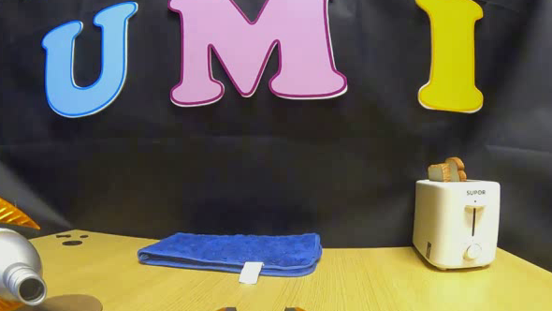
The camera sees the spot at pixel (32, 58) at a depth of 72.0 cm.
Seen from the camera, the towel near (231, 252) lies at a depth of 57.1 cm.
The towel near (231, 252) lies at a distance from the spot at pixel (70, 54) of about 79.1 cm.
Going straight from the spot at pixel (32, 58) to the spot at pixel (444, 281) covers 129.7 cm.
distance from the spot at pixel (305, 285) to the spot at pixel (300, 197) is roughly 25.9 cm
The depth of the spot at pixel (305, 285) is 43.5 cm.
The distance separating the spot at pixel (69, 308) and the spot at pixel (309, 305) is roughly 33.5 cm.
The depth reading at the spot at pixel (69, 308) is 28.5 cm.
